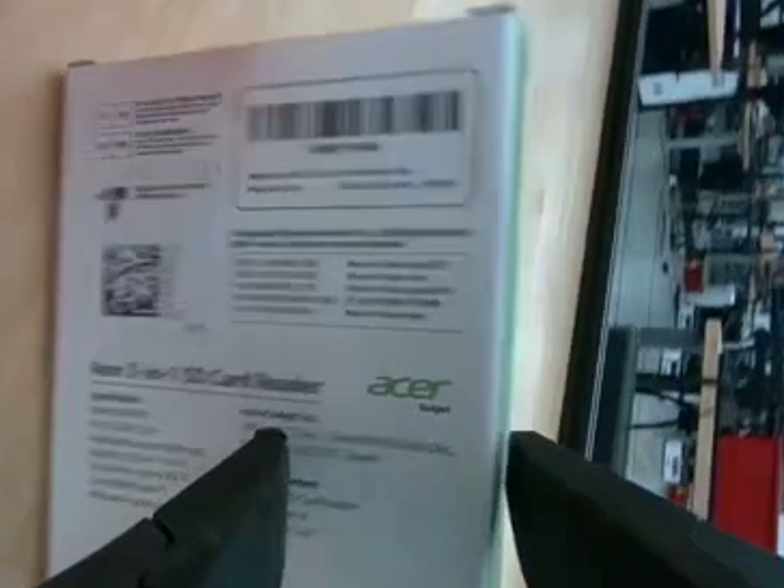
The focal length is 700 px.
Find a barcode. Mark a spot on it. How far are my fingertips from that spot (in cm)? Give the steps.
Where the fingertips would meet: pixel (392, 457), depth ≈ 10.9 cm
Barcode: pixel (414, 113), depth ≈ 9.9 cm
Ahead = object depth − fingertip depth = 9.9 − 10.9 = -1.0 cm
Right of the fingertips ≈ 0.2 cm
Down from the fingertips ≈ -5.1 cm
Distance = √(ahead² + right² + down²) = √((-1.0)² + 0.2² + (-5.1)²) = 5.2 cm
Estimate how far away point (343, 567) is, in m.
0.099
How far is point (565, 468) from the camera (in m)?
0.088
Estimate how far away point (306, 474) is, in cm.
10.2
